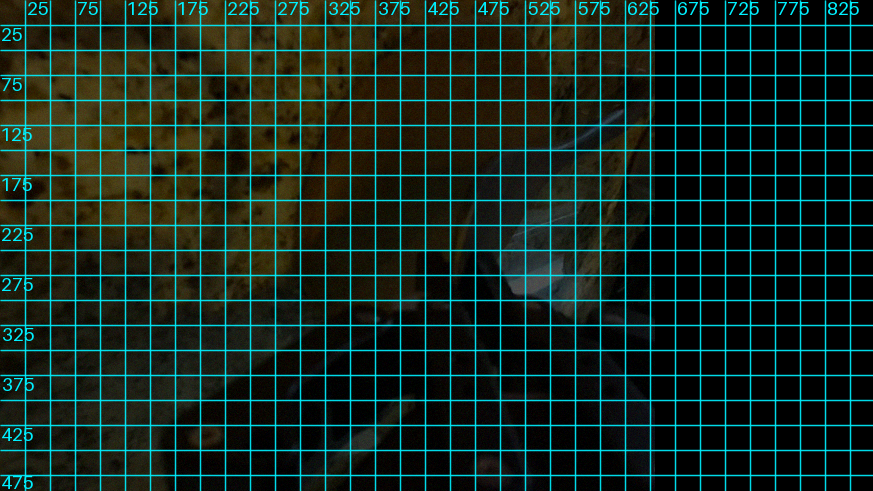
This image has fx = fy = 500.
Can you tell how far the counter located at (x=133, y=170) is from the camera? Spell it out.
one hundred sixty-six millimetres
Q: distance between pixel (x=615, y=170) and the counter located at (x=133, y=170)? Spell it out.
three hundred seventy-six millimetres
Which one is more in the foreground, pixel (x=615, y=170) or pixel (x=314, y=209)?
pixel (x=314, y=209)
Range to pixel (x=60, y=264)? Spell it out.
one hundred sixty-six millimetres
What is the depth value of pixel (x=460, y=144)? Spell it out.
two hundred forty-two millimetres
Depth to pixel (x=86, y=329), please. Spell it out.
one hundred eighty-two millimetres
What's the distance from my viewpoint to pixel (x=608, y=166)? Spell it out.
three hundred eighty-three millimetres
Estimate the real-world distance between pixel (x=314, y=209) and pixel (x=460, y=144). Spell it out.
eighty-seven millimetres
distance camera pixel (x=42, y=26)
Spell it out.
one hundred thirty-five millimetres
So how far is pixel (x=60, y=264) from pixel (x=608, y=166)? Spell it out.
three hundred eighty-three millimetres
